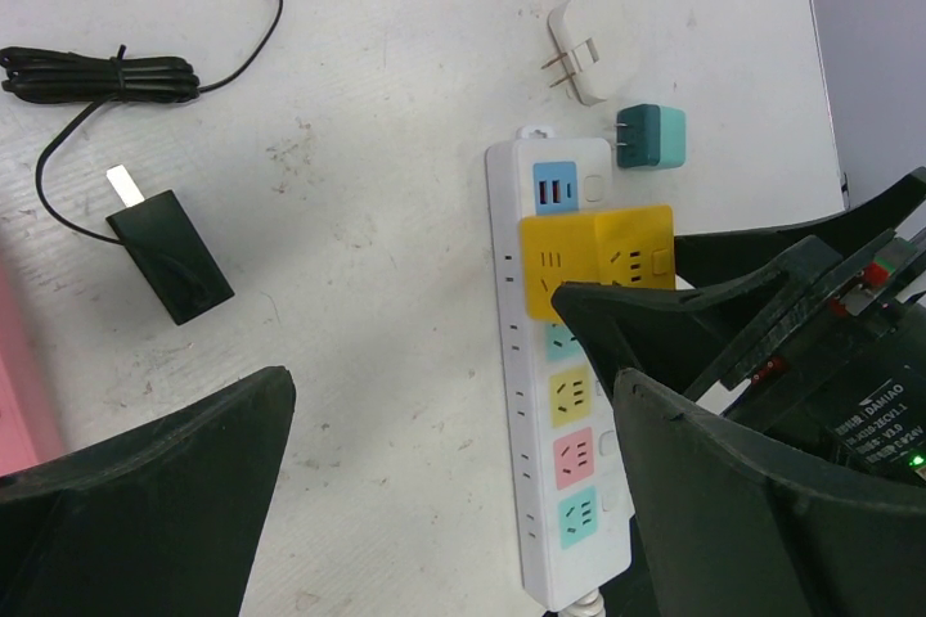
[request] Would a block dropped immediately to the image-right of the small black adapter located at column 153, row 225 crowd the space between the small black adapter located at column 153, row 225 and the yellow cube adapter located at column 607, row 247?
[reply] yes
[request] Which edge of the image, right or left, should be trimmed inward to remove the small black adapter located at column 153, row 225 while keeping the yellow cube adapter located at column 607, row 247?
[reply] left
